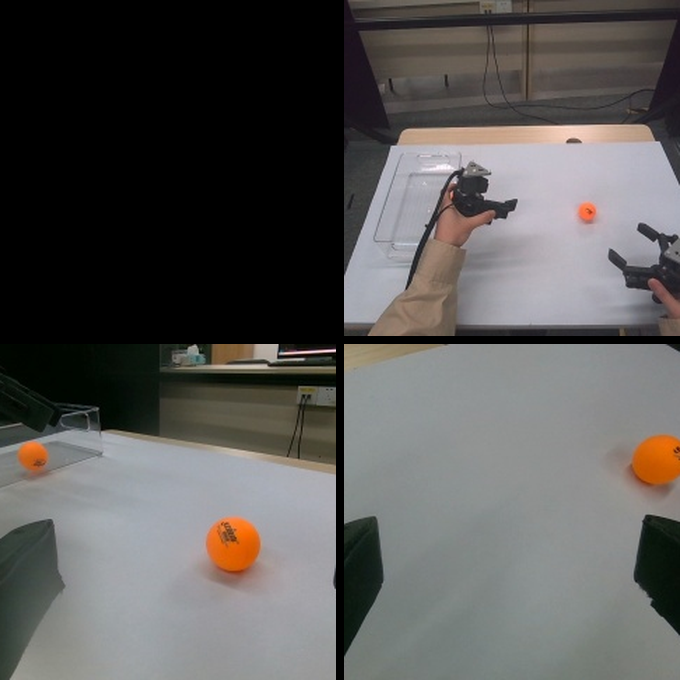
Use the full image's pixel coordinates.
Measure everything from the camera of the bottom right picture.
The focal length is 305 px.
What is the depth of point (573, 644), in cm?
17.6
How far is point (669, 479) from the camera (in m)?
0.240
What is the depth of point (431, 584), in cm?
18.4
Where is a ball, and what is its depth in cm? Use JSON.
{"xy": [661, 461], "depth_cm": 23.3}
